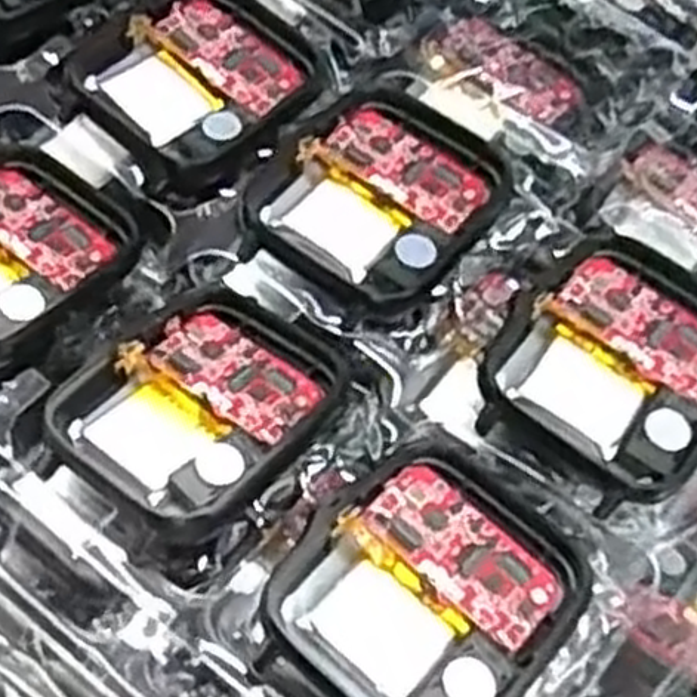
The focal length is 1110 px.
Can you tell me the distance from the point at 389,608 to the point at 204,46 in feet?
0.386

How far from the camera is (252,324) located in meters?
0.193

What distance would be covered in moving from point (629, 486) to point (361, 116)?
0.276 feet

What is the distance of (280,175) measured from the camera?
205 millimetres

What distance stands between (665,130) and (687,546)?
0.111m

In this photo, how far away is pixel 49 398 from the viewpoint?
0.178m

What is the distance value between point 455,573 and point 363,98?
3.66 inches

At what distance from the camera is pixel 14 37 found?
21.4 centimetres

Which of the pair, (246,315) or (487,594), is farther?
(246,315)

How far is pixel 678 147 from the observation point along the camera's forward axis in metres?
0.228

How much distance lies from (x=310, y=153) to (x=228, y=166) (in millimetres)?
15

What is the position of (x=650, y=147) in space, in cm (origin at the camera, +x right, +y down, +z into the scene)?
(6.0, -4.0, 22.6)

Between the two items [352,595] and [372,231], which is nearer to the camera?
[352,595]

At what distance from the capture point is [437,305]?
0.205 metres

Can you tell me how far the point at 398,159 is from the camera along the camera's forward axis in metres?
0.208

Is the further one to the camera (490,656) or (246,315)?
(246,315)

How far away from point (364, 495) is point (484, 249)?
6.0 cm

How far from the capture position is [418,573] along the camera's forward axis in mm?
168

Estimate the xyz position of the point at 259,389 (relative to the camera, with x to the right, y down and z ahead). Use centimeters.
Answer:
(-1.5, 0.7, 18.3)

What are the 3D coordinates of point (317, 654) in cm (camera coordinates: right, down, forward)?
(-0.5, 4.4, 16.0)

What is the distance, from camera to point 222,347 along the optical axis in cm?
19.0
